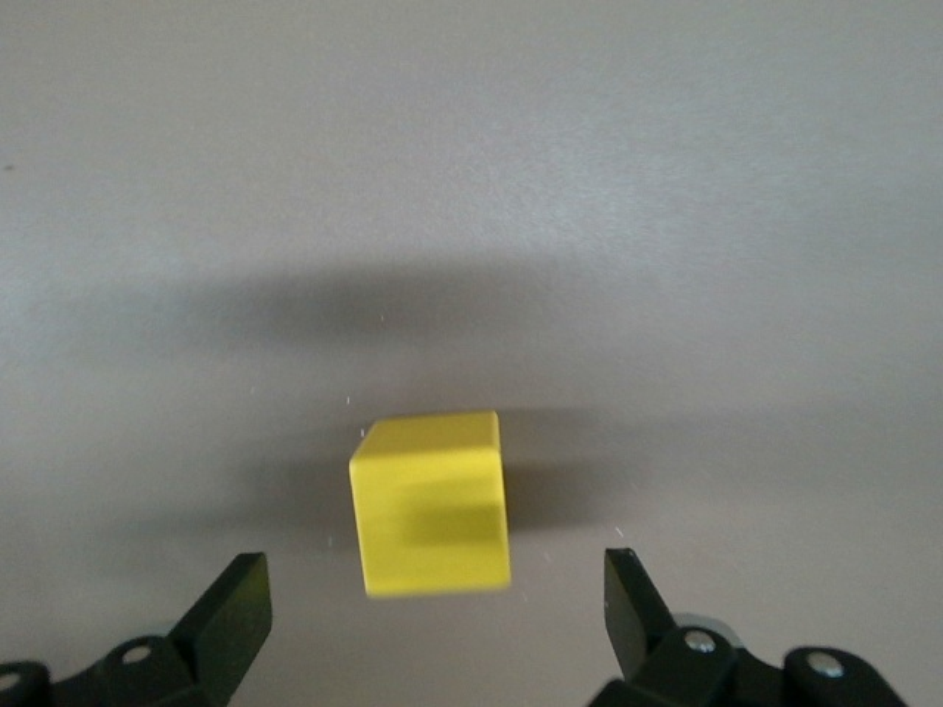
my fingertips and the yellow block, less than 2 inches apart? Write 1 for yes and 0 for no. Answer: 1
